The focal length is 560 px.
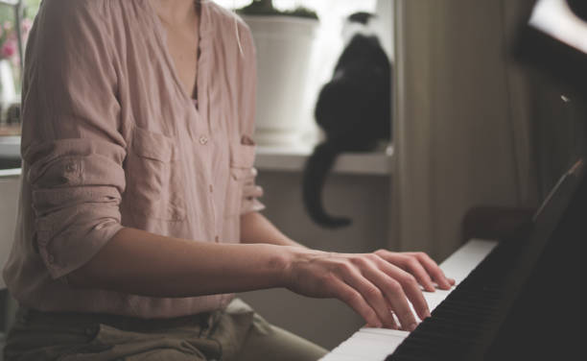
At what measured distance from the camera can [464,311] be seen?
0.54m

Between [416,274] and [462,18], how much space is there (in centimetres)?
83

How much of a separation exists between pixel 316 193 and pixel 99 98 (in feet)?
2.72

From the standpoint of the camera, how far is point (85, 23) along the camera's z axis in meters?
0.69

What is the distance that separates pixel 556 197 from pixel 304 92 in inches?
39.3

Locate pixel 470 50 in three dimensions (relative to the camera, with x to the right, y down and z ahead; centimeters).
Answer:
(41, -30, 129)

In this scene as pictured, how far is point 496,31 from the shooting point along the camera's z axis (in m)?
1.27

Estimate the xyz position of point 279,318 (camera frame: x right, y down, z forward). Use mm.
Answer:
(-43, 425, 1736)

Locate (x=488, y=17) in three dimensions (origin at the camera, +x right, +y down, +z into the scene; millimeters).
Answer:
(440, -366, 1268)

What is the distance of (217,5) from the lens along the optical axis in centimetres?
101

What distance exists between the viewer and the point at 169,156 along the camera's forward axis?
2.57 ft

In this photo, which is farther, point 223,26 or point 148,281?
point 223,26

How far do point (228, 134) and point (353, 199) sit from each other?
746 mm

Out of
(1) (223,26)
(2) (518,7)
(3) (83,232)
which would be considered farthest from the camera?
(2) (518,7)

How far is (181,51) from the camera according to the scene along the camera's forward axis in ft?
2.93

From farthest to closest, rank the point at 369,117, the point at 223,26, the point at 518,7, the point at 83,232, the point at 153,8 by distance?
the point at 369,117 → the point at 518,7 → the point at 223,26 → the point at 153,8 → the point at 83,232

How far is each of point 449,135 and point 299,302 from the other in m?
0.70

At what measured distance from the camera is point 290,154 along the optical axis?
59.6 inches

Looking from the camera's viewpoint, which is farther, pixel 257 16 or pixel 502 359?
pixel 257 16

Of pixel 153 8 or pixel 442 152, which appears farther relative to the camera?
pixel 442 152

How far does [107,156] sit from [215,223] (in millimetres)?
222

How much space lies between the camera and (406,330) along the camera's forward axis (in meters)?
0.54

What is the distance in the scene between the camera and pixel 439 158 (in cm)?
133
